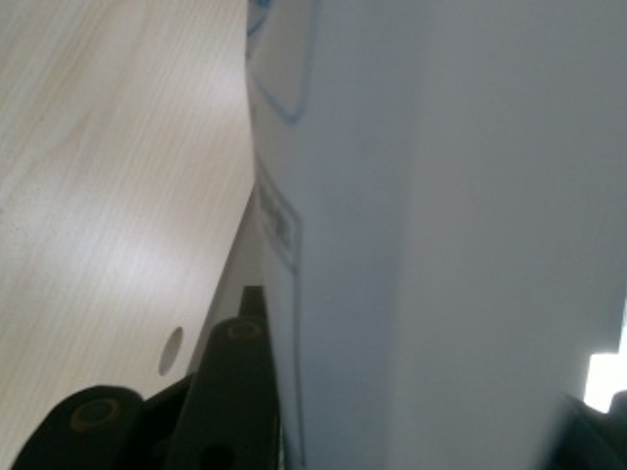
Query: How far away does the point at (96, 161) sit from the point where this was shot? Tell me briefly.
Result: Close to 8.2 inches.
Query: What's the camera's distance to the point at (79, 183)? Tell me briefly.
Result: Looks like 7.8 inches.
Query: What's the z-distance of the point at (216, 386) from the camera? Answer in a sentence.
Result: That's 2.6 inches.
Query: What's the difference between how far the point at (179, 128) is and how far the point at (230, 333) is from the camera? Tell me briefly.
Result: 8.2 inches, approximately.
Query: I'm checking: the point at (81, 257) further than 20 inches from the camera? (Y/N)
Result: N
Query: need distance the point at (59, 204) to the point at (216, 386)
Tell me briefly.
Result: roughly 6.4 inches
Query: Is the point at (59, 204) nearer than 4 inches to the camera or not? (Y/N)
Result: N
